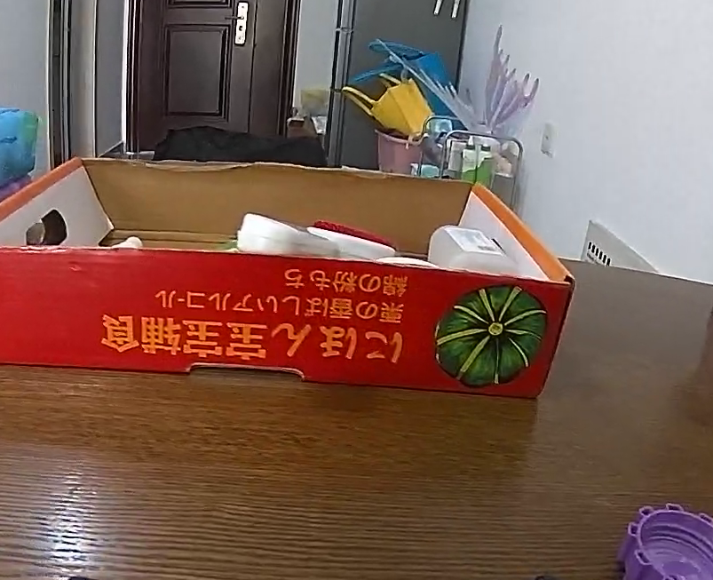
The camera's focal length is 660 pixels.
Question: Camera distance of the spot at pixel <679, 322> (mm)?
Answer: About 511 mm.

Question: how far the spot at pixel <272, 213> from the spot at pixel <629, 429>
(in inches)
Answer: Looks like 12.6 in.

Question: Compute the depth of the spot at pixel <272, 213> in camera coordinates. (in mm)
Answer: Its depth is about 531 mm.

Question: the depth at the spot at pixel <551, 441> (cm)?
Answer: It's 31.7 cm away.

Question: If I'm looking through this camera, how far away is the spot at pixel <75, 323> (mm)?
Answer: 318 mm from the camera.

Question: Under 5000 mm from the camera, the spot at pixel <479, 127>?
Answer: yes

